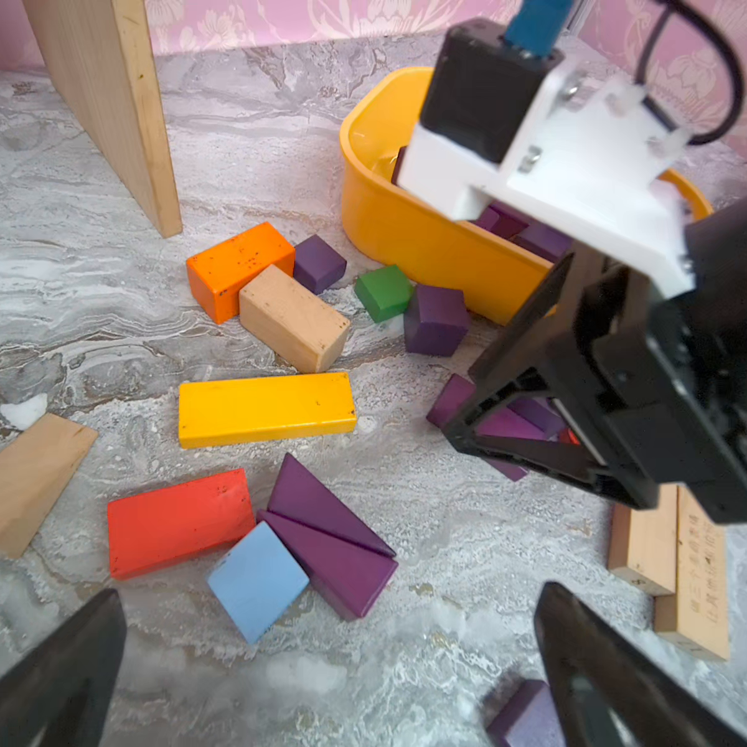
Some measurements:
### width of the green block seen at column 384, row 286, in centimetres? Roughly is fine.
About 3 cm.

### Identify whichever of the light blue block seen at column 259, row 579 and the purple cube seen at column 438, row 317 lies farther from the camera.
The purple cube.

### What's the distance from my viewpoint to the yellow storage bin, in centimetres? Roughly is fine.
About 26 cm.

